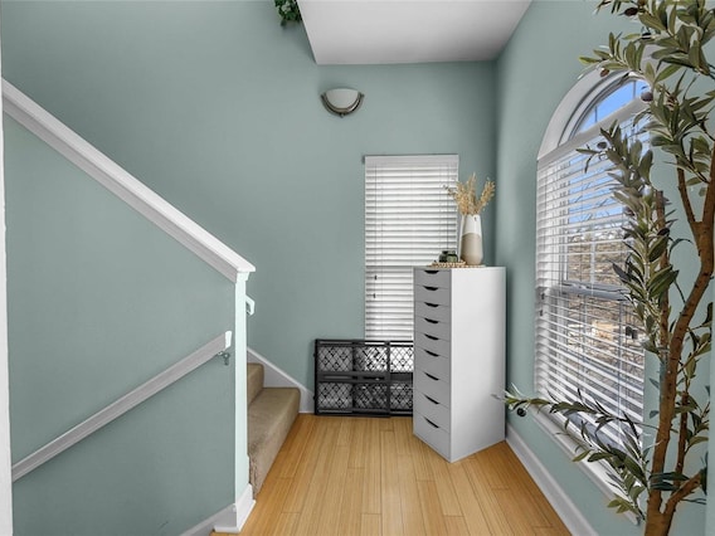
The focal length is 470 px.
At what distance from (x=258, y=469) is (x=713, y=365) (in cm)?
220

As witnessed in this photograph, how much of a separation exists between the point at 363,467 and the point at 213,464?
928 millimetres

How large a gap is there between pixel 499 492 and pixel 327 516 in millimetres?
902

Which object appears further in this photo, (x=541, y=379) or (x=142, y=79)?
(x=142, y=79)

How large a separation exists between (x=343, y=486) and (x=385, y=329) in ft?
4.65

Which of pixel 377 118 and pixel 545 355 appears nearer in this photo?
pixel 545 355

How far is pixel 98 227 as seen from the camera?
2179mm

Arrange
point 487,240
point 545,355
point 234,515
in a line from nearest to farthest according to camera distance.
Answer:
point 234,515 < point 545,355 < point 487,240

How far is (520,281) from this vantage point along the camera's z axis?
287cm

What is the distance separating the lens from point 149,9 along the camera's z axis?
371 cm

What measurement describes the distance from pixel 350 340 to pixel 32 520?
2.16 meters

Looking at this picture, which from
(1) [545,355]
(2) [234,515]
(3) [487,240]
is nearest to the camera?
(2) [234,515]

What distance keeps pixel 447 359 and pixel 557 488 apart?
0.87 meters

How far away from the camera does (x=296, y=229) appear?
3.70 m

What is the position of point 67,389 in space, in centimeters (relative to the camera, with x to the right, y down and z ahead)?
(-137, 57, 225)

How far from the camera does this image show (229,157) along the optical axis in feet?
12.2

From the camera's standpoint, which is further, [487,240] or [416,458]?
[487,240]

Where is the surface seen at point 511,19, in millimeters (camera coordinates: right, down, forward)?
(967, -1558, 2929)

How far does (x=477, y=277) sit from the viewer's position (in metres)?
2.87

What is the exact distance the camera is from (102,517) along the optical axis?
226 centimetres

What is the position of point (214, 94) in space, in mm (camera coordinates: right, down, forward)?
(-1113, -1351, 3697)

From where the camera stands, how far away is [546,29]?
241 cm

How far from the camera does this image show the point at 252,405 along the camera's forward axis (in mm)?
3259
